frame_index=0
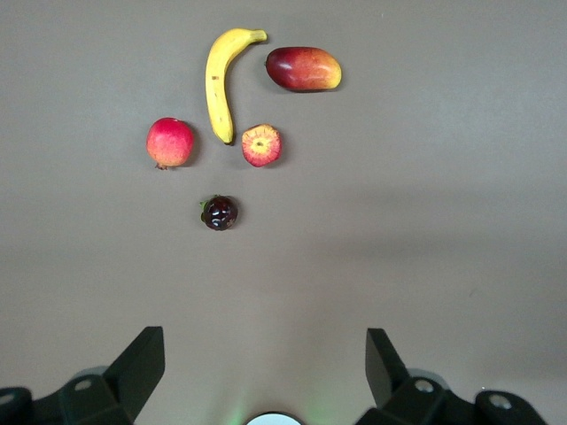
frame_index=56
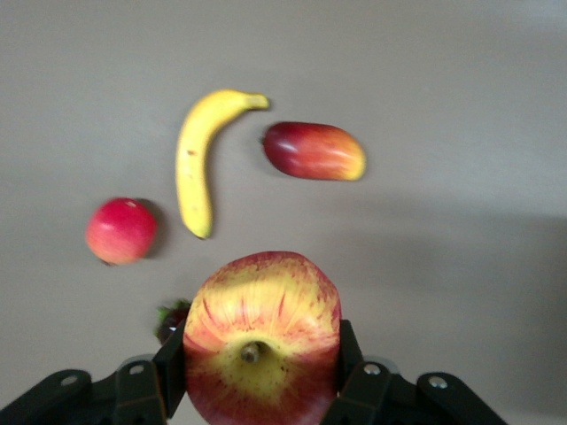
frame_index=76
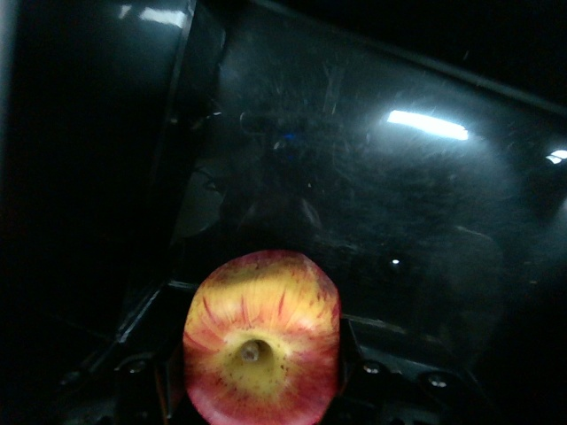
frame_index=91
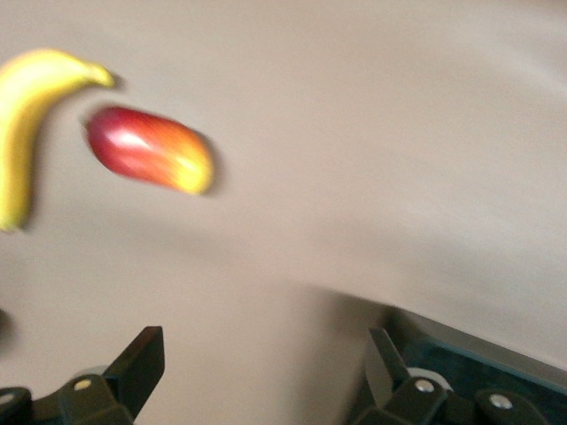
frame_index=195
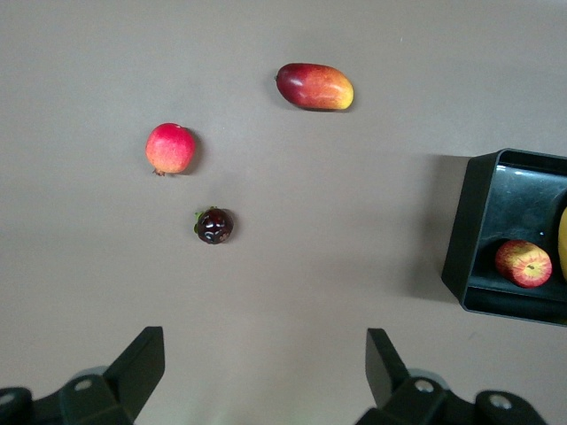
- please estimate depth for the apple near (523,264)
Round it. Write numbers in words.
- twenty-one inches
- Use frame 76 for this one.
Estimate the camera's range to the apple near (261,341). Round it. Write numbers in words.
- five inches
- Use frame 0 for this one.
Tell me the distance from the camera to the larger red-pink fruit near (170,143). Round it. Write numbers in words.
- twenty-two inches
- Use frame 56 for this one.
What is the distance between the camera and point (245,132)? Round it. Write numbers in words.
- seventeen inches
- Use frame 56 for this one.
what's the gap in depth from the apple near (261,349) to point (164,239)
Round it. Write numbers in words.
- thirteen inches
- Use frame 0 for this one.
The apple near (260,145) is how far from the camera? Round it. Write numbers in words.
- twenty-two inches
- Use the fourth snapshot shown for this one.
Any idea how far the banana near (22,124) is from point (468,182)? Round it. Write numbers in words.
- eighteen inches
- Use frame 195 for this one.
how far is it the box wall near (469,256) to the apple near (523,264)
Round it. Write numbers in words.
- four inches
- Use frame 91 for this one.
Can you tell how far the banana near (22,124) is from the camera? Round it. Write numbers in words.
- thirteen inches
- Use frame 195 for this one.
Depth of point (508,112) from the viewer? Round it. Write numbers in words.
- twenty-two inches
